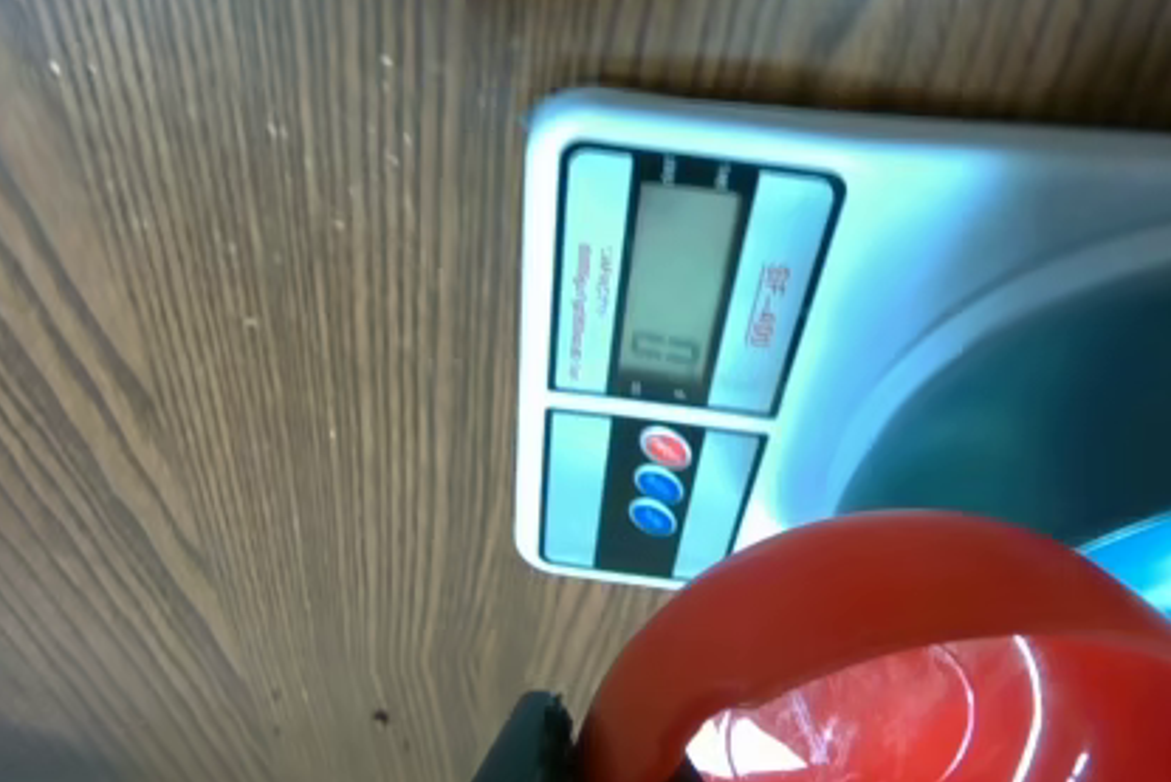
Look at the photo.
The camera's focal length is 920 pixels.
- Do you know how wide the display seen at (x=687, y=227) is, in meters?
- 0.020 meters
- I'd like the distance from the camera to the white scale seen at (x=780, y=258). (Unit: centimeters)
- 19.1 centimeters
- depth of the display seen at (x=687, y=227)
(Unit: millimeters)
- 188 millimeters
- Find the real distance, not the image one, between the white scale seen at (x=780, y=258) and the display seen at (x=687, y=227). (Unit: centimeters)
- 2.1 centimeters
